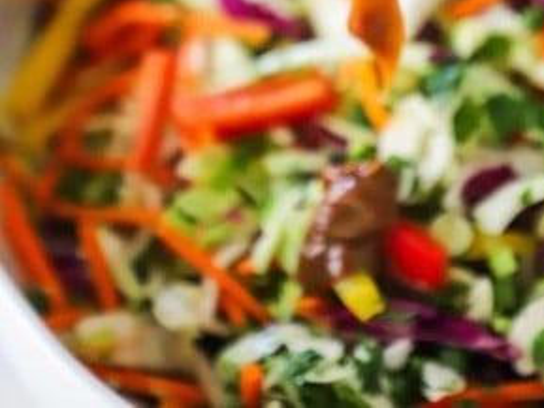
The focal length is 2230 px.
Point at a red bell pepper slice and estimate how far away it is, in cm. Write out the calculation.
Pixel: (256, 106)
Edges: (176, 119), (334, 93)
Span in pixels = sqrt((334 - 176)^2 + (119 - 93)^2) = 160 px
True span ≈ 3.7 cm
Distance = focal length * true span / span in pixels = 2230 * 3.7 / 160 = 51.6 cm
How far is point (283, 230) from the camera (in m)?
0.49
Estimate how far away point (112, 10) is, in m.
0.55
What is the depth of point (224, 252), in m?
0.49
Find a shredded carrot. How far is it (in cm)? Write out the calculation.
Pixel: (151, 108)
Edges: (142, 172), (162, 49)
Span in pixels = sqrt((162 - 142)^2 + (172 - 49)^2) = 125 px
True span ≈ 2.9 cm
Distance = focal length * true span / span in pixels = 2230 * 2.9 / 125 = 51.7 cm
